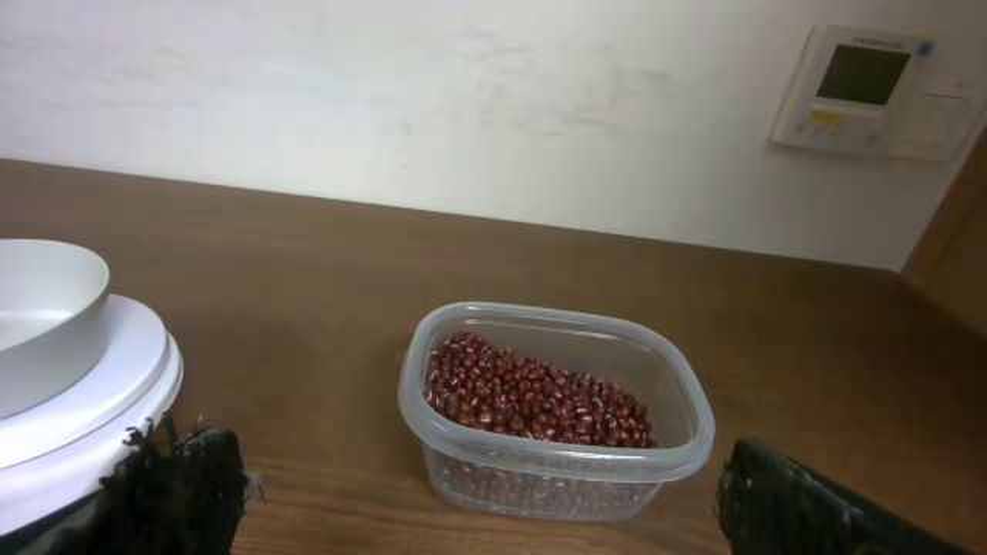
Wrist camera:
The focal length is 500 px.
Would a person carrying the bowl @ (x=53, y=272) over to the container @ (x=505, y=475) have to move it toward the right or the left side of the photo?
right
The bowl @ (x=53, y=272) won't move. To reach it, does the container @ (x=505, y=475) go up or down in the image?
up
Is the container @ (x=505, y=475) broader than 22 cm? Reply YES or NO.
NO
